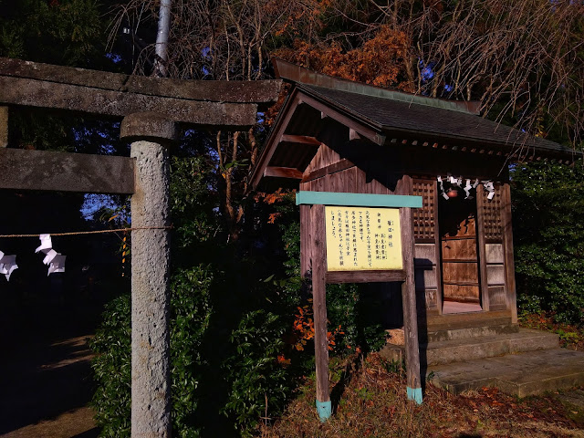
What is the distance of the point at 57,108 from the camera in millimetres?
3570

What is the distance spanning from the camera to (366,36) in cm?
1336

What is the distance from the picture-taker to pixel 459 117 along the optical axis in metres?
9.29

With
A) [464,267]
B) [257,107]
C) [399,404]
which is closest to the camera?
[257,107]

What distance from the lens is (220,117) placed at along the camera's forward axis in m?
4.07

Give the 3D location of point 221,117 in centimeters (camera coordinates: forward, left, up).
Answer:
(407, 67, 96)

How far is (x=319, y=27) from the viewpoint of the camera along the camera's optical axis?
12242 mm

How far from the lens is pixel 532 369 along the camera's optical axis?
21.7 ft

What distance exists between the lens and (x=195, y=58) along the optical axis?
1096cm

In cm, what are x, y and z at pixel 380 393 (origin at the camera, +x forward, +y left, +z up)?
(576, -118, -234)

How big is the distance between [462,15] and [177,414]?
1151cm

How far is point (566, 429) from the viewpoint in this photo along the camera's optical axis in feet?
16.6

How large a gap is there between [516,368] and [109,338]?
19.4 ft

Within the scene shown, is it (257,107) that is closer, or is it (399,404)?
(257,107)

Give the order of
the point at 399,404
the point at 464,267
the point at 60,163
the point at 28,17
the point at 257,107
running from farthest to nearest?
the point at 464,267, the point at 28,17, the point at 399,404, the point at 257,107, the point at 60,163

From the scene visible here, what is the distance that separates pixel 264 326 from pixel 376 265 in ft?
5.17

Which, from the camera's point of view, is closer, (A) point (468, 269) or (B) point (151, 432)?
(B) point (151, 432)

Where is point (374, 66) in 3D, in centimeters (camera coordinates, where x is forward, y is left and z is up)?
(1316, -253, 468)

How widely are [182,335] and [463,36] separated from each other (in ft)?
14.0

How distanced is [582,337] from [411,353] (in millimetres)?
5590

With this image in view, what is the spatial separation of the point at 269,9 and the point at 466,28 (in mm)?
7287

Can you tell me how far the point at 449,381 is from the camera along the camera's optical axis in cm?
594
